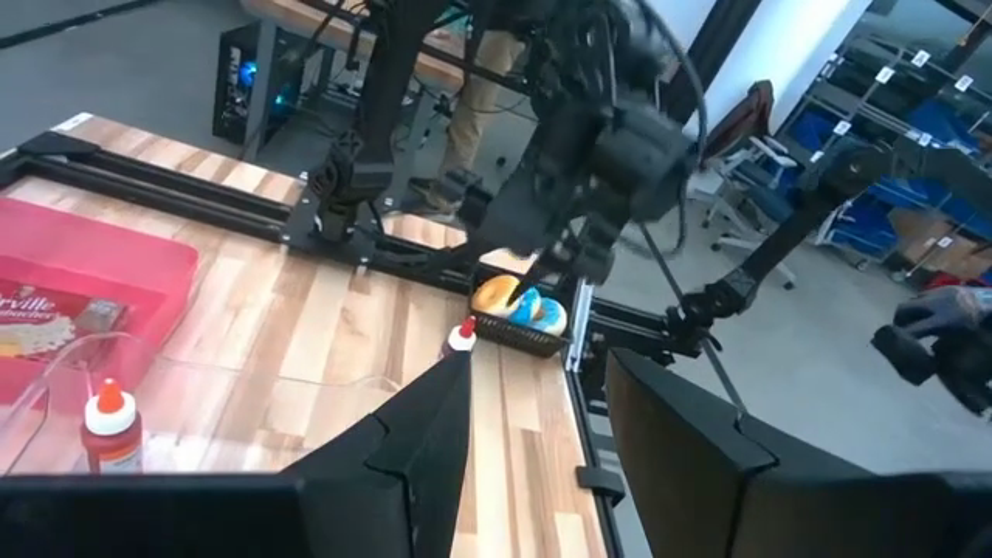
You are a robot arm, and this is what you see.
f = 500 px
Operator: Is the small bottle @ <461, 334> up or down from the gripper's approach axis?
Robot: down
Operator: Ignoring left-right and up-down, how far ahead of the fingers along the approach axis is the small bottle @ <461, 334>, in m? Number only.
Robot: 0.399
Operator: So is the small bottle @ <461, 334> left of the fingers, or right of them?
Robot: left
